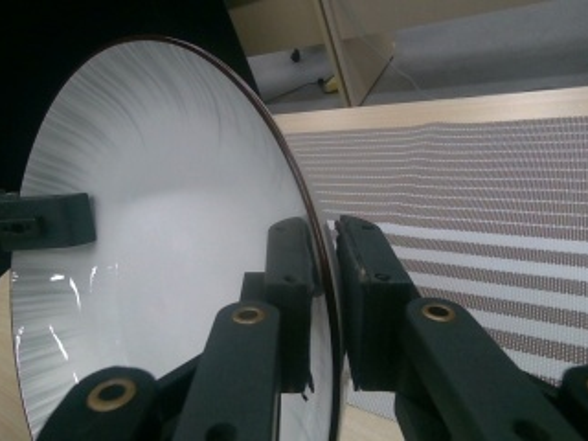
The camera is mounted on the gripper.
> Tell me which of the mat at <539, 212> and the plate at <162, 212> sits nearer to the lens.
The plate is closer.
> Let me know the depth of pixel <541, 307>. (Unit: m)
I'd estimate 0.245 meters.
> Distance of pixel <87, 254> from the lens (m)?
The depth is 0.192 meters.
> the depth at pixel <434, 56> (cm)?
About 204.1 centimeters from the camera.
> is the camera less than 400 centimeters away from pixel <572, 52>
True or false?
True
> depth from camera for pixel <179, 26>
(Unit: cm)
131.5 centimeters or so.
